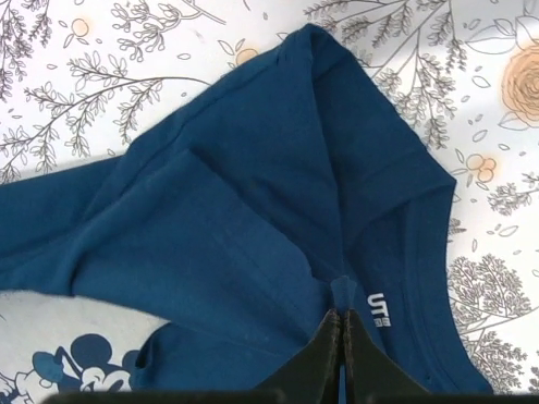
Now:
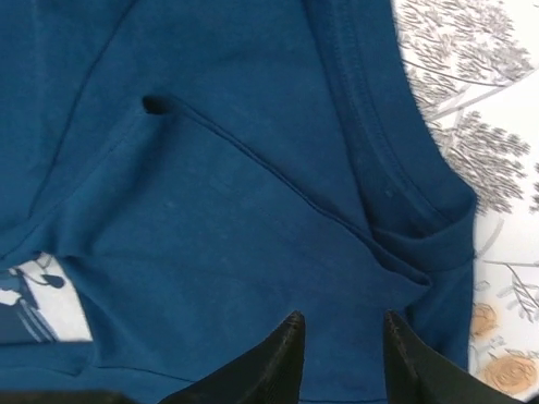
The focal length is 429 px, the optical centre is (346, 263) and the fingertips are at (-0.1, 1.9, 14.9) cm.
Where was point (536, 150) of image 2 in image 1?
[531, 358]
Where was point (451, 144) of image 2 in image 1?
[475, 350]
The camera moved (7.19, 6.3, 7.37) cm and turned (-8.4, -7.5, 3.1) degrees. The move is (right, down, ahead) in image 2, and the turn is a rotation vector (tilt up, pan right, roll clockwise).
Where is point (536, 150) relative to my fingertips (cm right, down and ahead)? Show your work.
Match in image 1: (531, 358)
Lens distortion: small
Corrected for the turn = (531, 358) rotated by (8.4, 7.5, -3.1) degrees = (601, 286)
Parallax in y = 286 − 150 = 136 px
Pixels from centre = 286 − 263 = 23 px
Depth = (focal length × move down − pixels from centre × move ahead) ÷ parallax = (429 × 6.3 − 23 × 7.37) ÷ 136 = (2702.7 − 169.51) ÷ 136 = 2533.19 ÷ 136 = 18.6 cm
Right of the camera = (x − centre x) × depth ÷ focal length = (536 − 346) × 18.6 ÷ 429 = 8.2 cm
Down from the camera = (y − centre y) × depth ÷ focal length = (150 − 263) × 18.6 ÷ 429 = -4.9 cm
Offset = (right, down, depth) − fingertips = (8.2, -4.9, 18.6) − (-0.1, 1.9, 14.9) = (8.3, -6.8, 3.7) cm
If I closed now, would that point be between the fingertips? no
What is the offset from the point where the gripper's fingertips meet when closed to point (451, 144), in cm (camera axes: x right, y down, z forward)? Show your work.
Match in image 1: (475, 350)
Lens distortion: small
Corrected for the turn = (475, 350) rotated by (8.4, 7.5, -3.1) degrees = (539, 280)
Parallax in y = 280 − 144 = 136 px
Pixels from centre = 280 − 263 = 17 px
Depth = (focal length × move down − pixels from centre × move ahead) ÷ parallax = (429 × 6.3 − 17 × 7.37) ÷ 136 = (2702.7 − 125.29) ÷ 136 = 2577.41 ÷ 136 = 19.0 cm
Right of the camera = (x − centre x) × depth ÷ focal length = (451 − 346) × 19.0 ÷ 429 = 4.7 cm
Down from the camera = (y − centre y) × depth ÷ focal length = (144 − 263) × 19.0 ÷ 429 = -5.3 cm
Offset = (right, down, depth) − fingertips = (4.7, -5.3, 19.0) − (-0.1, 1.9, 14.9) = (4.8, -7.2, 4.1) cm
If I closed now, would that point be between the fingertips? no
